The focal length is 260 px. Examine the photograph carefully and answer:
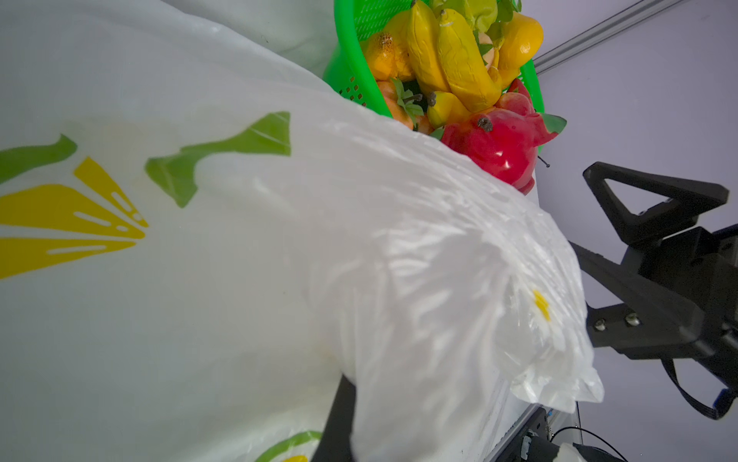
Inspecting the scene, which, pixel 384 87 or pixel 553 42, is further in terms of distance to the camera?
pixel 553 42

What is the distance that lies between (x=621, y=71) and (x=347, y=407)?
847mm

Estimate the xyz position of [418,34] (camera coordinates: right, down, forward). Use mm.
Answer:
(55, -175, 252)

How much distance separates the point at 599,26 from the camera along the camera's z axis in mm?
581

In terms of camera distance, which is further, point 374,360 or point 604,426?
point 604,426

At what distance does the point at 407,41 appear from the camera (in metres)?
0.261

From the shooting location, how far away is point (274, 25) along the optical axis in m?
0.260

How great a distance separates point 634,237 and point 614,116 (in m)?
0.549

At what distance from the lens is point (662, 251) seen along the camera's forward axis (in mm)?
207

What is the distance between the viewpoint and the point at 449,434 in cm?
8.6

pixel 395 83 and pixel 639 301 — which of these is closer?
pixel 639 301

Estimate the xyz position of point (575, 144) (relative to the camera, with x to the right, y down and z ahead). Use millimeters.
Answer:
(528, -191, 644)

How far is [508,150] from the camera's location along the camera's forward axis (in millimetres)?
235

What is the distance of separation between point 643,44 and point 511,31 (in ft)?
1.461

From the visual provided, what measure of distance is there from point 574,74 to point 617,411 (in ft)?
2.499

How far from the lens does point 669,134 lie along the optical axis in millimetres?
526

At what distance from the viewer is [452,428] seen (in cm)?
8.8
